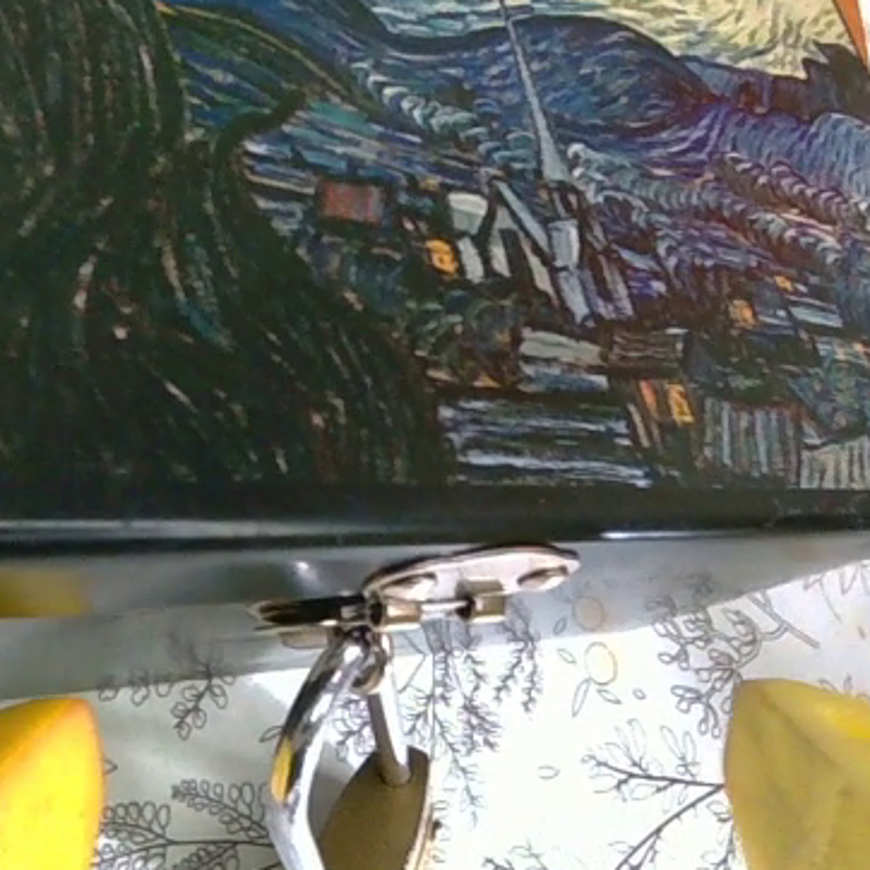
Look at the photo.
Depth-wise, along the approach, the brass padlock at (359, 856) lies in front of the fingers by 0.6 in.
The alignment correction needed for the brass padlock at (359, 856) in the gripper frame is 0.3 in left and 1.5 in down.
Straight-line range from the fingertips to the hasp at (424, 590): 0.8 in.
